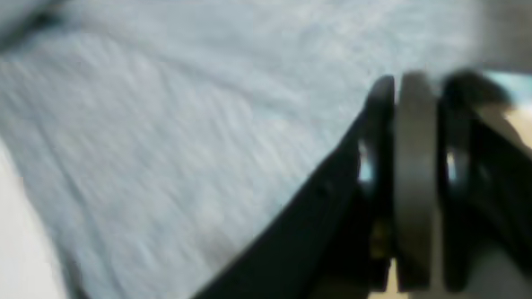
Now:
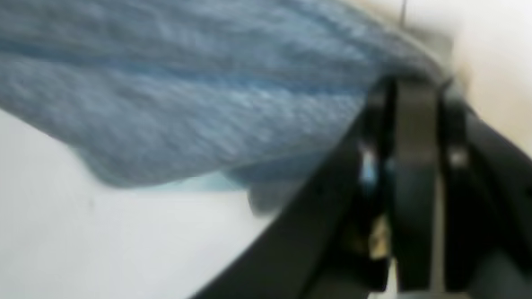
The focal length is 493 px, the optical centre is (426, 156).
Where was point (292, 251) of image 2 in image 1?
on the gripper
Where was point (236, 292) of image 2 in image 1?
on the gripper
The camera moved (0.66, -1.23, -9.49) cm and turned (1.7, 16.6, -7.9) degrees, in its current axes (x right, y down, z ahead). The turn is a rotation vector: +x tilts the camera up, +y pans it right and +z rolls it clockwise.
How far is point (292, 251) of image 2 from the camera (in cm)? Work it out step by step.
In image 1: it moves with the camera, so can't triangulate
Depth by eye ≈ 7.2 cm
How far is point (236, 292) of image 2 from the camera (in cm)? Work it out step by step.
In image 1: it moves with the camera, so can't triangulate
Depth by eye ≈ 6.3 cm
